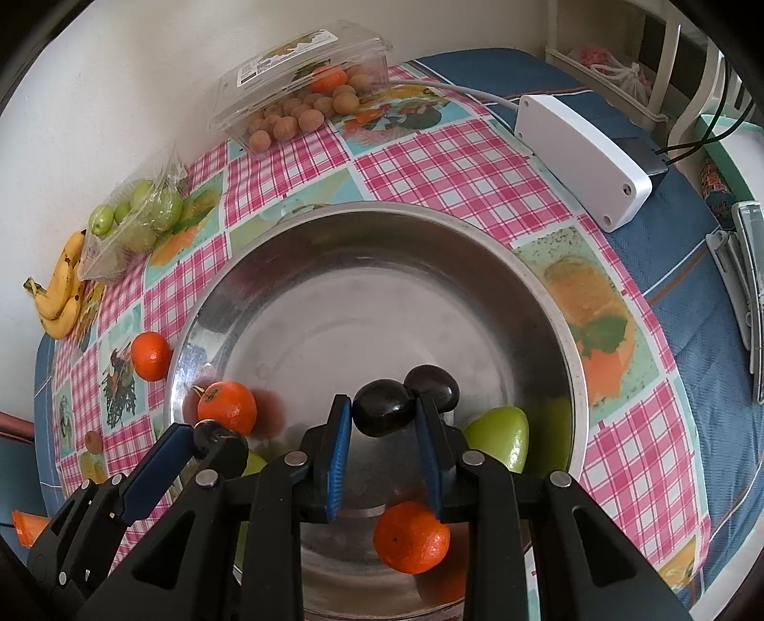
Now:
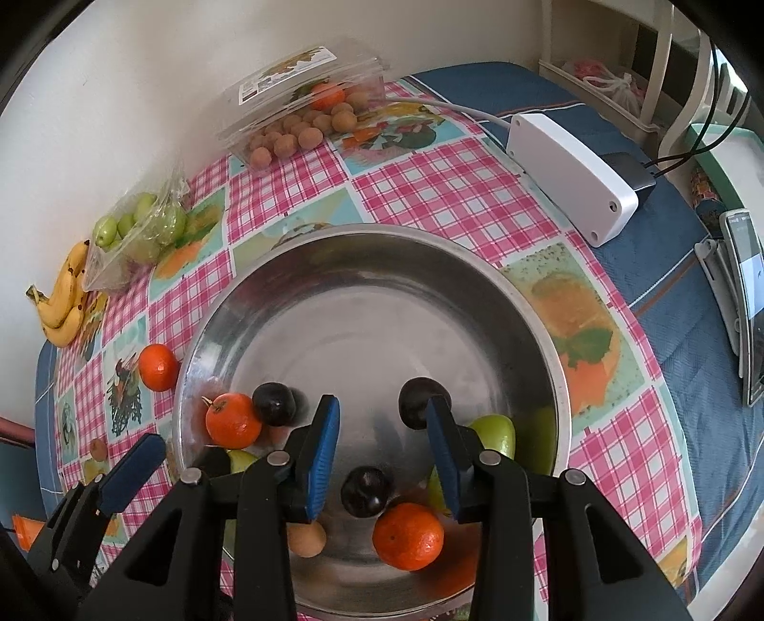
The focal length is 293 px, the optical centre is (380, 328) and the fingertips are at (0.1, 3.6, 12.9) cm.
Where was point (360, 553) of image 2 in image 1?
[361, 555]
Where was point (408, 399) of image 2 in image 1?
[413, 387]
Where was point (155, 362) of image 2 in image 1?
[148, 351]
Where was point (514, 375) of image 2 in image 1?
[527, 363]
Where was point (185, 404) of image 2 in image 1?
[177, 393]
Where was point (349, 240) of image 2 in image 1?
[350, 219]
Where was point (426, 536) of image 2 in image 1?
[431, 538]
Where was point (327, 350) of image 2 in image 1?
[326, 336]
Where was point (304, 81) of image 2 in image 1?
[304, 62]
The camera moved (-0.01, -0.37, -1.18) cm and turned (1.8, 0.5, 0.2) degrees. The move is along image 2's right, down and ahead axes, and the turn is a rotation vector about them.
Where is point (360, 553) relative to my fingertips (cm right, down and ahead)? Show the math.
Same point in image 1: (361, 555)
Lens distortion: too large to triangulate
Depth by eye: about 13.6 cm
Right of the camera: about -1.2 cm
Down from the camera: about 13.4 cm
From the fingertips = (right, down, depth) - fingertips = (-1.2, 13.4, 13.6) - (0.1, 3.6, 12.9) = (-1.3, 9.8, 0.7) cm
Between the fingers? no
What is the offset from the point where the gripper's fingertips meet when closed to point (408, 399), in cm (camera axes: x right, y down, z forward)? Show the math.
Same point in image 1: (413, 387)
Lens distortion: small
Corrected for the turn = (413, 387) rotated by (-1.8, -0.5, -0.2) degrees = (411, 396)
Parallax in x = 411 - 408 = 3 px, too small to triangulate
Depth by eye: about 14.5 cm
Right of the camera = (x - centre x) * depth / focal length = (408 - 380) * 14.5 / 293 = 1.4 cm
Down from the camera = (y - centre y) * depth / focal length = (399 - 328) * 14.5 / 293 = 3.5 cm
From the fingertips = (right, down, depth) - fingertips = (1.4, 3.5, 14.5) - (0.1, 3.6, 12.9) = (1.3, -0.1, 1.6) cm
Between the fingers? no
